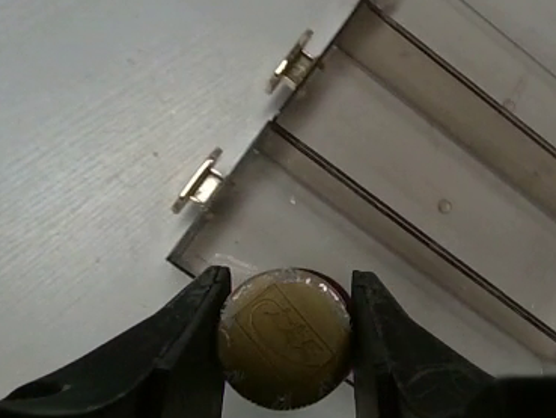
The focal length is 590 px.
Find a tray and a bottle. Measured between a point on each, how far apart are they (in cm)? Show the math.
Tray: pixel (505, 121), depth ≈ 37.0 cm
Bottle: pixel (282, 338), depth ≈ 11.8 cm
Offset in the image plane ≈ 15.2 cm
Depth offset = 37.0 - 11.8 = 25.2 cm
Straight-line distance = √(offset in the image plane² + depth offset²) = √(15.2² + 25.2²) = 29.4 cm
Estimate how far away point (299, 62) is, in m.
0.31
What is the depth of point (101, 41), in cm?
32.5
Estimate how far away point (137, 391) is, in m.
0.07
